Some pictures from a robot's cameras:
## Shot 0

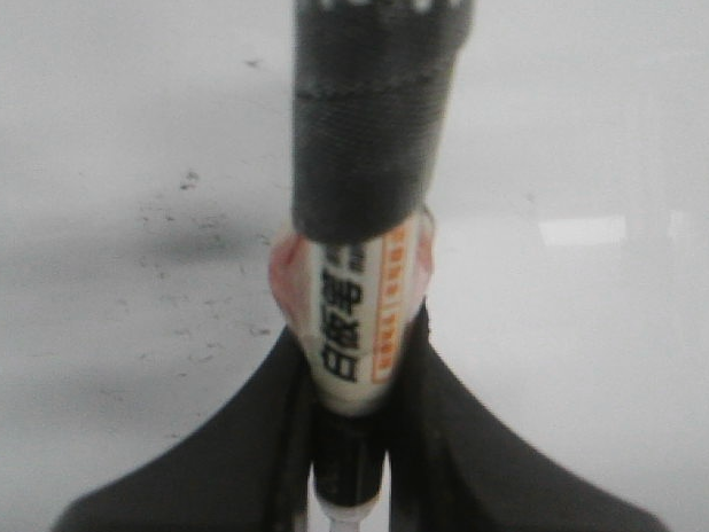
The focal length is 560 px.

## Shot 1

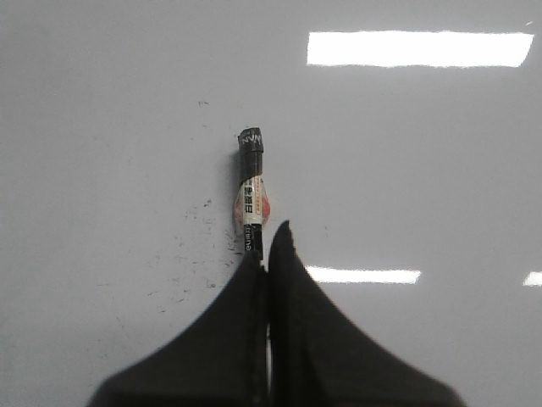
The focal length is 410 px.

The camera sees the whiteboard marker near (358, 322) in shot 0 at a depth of 0.090 meters.
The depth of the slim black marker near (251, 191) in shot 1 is 0.315 meters.
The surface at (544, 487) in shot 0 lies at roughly 0.069 meters from the camera.
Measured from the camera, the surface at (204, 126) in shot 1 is 0.370 meters away.
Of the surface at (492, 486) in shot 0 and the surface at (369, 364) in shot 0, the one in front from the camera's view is the surface at (492, 486) in shot 0.
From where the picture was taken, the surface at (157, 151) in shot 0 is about 0.158 meters away.
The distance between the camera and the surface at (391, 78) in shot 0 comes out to 0.069 meters.
